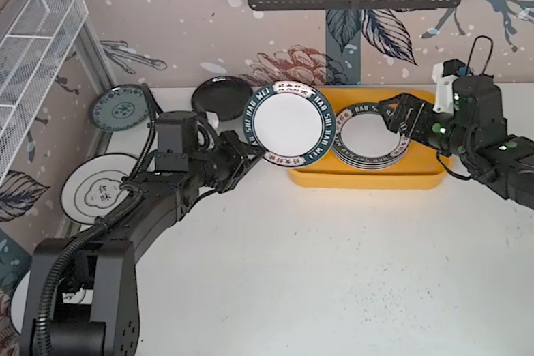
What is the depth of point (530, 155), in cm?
64.5
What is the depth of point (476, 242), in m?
0.96
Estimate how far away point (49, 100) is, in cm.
80.3
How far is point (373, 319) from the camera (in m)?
0.87
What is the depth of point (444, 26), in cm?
114.5
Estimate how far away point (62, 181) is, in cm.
103.9
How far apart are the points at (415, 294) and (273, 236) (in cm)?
29.2
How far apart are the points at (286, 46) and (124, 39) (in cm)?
37.6
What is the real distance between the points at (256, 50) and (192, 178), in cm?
53.3
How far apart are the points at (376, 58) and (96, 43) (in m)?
0.66
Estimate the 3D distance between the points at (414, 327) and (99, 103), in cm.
88.0
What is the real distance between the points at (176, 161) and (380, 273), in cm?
43.3
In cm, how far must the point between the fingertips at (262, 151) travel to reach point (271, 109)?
9.0
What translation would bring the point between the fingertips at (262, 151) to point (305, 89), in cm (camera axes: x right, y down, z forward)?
7.6, -11.9, 5.8
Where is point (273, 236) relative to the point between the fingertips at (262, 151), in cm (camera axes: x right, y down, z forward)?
1.3, 17.0, 5.7
